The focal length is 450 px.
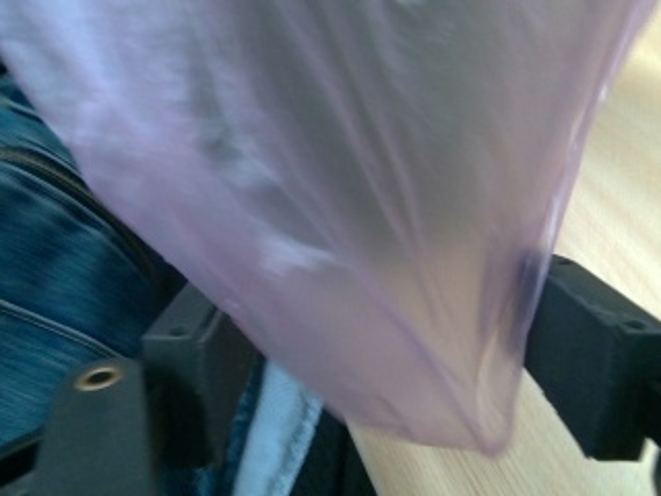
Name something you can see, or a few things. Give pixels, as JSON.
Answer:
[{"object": "bag", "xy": [325, 187]}]

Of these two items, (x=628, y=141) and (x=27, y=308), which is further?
(x=628, y=141)

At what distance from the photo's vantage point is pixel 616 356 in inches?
2.64

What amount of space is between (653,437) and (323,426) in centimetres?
12.5

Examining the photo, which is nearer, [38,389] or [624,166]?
[38,389]

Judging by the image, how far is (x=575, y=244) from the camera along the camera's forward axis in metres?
0.198

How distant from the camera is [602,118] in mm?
238

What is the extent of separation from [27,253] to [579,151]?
252 millimetres

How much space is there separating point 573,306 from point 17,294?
0.178m

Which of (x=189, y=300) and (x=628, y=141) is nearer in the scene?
(x=189, y=300)

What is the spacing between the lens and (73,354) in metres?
0.170

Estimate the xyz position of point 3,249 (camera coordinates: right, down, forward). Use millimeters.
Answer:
(-116, 0, 163)

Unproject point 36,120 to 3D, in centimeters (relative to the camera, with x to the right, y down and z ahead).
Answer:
(-13.0, -5.6, 20.2)

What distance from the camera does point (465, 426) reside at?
0.475 feet

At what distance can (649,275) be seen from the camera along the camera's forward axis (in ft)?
0.600

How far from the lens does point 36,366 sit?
163 millimetres

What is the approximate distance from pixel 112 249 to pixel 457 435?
6.05 inches

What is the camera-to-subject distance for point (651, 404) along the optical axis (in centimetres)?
6.6
